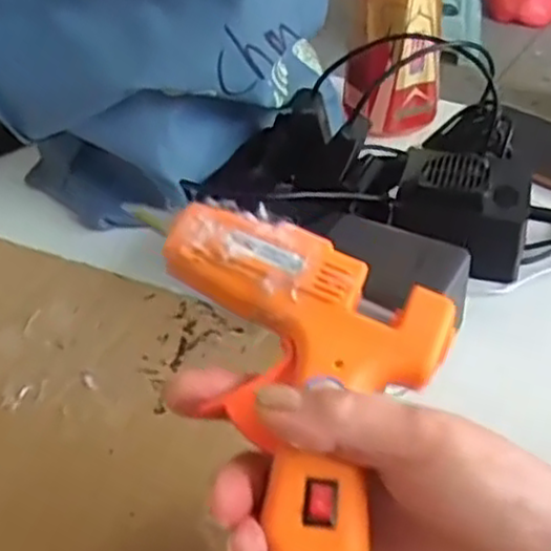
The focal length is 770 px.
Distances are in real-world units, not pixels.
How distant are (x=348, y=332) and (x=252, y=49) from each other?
20.8cm

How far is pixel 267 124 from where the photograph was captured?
51.8 centimetres

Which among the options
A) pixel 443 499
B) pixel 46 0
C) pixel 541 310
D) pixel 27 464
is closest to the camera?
pixel 443 499

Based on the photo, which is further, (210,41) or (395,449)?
(210,41)

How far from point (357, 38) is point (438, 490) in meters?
0.427

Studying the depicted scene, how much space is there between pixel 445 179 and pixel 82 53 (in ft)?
0.704

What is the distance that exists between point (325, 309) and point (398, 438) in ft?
0.186

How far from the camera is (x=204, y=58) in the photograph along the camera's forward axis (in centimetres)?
41.0

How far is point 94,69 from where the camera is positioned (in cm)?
41.6

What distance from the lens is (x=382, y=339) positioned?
0.278m

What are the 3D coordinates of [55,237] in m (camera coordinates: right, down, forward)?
(-0.146, -0.026, 0.517)

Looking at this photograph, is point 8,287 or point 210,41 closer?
point 210,41

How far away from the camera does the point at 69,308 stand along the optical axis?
43.4 cm

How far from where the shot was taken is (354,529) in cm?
24.9

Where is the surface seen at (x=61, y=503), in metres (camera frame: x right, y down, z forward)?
(-0.091, 0.097, 0.340)

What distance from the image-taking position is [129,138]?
459 millimetres

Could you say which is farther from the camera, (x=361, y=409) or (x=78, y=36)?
(x=78, y=36)

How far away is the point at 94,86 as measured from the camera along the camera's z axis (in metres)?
0.422

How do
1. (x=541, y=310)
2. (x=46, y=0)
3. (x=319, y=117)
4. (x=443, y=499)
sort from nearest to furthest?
(x=443, y=499) < (x=46, y=0) < (x=541, y=310) < (x=319, y=117)

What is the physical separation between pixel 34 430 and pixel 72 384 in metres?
0.030

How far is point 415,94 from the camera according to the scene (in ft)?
1.890

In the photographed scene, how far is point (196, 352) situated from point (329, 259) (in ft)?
0.459

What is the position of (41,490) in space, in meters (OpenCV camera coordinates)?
(-0.101, 0.093, 0.345)
